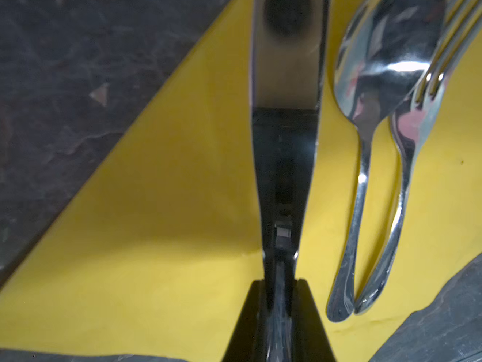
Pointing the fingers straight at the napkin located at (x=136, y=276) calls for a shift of 5.7 cm to the left and 0.2 cm up.
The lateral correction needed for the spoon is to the right.
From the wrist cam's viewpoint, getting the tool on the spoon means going up.
